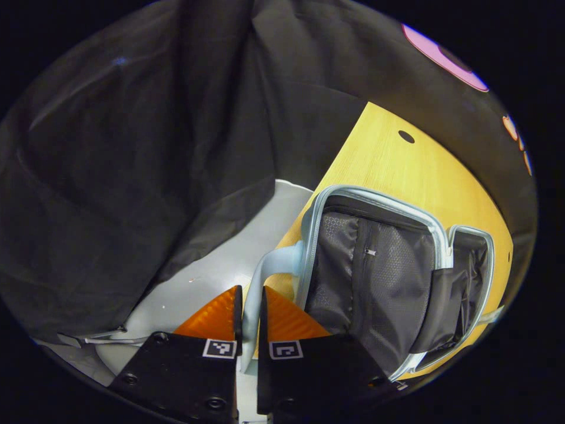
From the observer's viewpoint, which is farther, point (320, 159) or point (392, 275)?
point (320, 159)

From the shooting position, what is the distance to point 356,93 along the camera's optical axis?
48.5cm

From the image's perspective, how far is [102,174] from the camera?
23.8 centimetres

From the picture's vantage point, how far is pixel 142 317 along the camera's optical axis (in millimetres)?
678

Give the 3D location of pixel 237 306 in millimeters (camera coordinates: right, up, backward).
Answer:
(-25, -66, -99)

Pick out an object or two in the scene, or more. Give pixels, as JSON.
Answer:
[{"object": "pale suitcase handle", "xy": [271, 272]}]

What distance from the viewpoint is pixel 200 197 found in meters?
0.670

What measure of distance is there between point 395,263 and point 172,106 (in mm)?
527

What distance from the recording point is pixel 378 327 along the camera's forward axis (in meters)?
0.161

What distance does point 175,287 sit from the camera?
0.784 m

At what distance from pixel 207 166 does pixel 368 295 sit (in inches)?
24.54

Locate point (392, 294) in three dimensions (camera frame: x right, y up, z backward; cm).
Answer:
(14.0, -11.2, -18.2)

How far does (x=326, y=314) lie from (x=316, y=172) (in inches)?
35.04

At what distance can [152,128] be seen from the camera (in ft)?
0.974

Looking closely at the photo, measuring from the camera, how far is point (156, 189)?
42.6 cm

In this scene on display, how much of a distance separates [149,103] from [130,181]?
20.8cm

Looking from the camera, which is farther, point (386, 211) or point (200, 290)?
point (200, 290)

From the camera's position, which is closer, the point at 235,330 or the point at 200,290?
the point at 235,330
